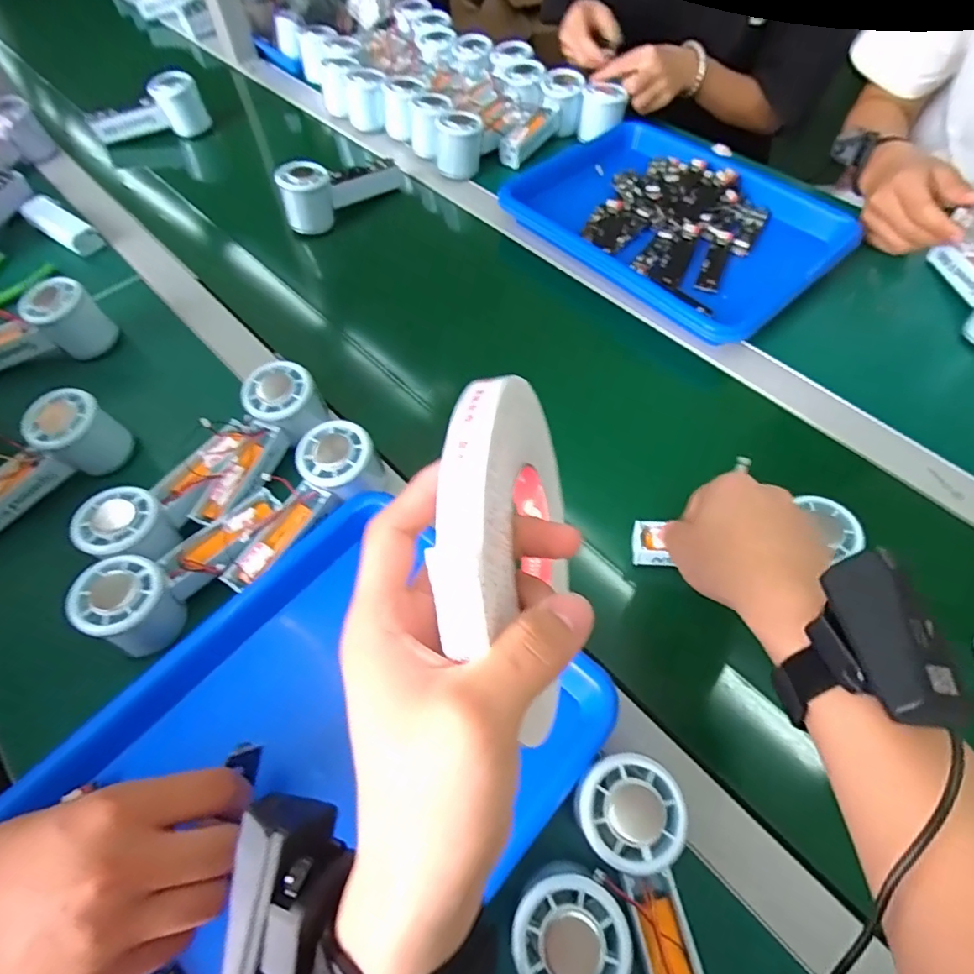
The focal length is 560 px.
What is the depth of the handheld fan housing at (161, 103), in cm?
79.2
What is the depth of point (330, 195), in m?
0.656
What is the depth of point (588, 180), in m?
0.633
